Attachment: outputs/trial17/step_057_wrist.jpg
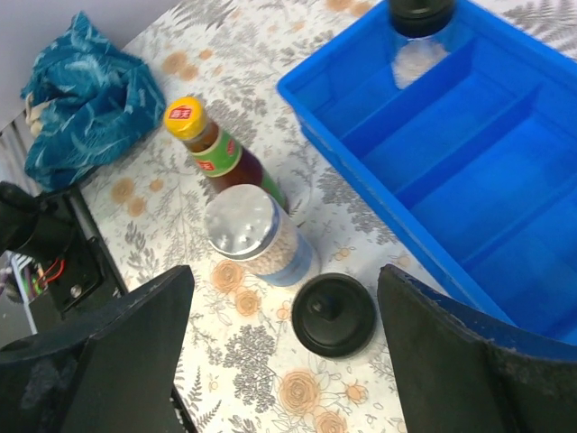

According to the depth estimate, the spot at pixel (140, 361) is 0.095 metres from the camera.
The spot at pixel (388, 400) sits 0.349 metres from the camera.
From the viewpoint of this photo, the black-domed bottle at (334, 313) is 0.277 metres away.
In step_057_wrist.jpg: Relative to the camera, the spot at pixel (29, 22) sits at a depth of 0.595 metres.
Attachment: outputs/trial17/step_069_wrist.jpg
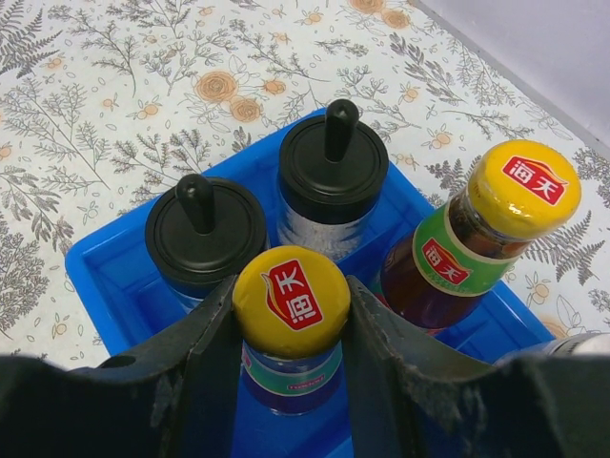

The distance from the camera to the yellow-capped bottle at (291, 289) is 0.114 metres.
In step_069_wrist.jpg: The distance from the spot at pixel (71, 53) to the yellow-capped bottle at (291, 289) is 0.419 metres.
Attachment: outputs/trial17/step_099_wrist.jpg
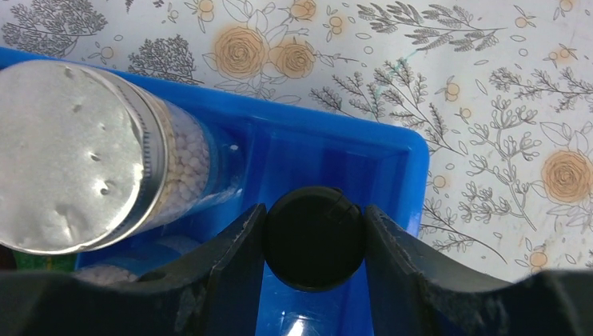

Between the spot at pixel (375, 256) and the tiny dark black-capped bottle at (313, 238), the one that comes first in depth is the spot at pixel (375, 256).
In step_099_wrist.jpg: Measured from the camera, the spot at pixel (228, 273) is 0.082 metres away.
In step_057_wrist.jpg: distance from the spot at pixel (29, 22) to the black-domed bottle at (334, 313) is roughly 0.651 metres
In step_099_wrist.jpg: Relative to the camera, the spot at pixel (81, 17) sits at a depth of 0.265 metres.
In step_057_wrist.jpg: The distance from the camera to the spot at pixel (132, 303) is 0.098 metres.
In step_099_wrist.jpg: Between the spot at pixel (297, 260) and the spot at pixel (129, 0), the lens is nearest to the spot at pixel (297, 260).
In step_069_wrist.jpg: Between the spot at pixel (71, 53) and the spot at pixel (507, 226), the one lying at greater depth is the spot at pixel (71, 53).
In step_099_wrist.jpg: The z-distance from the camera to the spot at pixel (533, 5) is 0.249 metres.
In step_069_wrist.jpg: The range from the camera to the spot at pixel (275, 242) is 0.324 metres.
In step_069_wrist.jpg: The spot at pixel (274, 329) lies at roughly 0.110 metres from the camera.
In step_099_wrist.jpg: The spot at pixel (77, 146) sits 0.101 metres from the camera.
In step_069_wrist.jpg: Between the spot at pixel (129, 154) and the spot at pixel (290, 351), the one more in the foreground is the spot at pixel (290, 351).
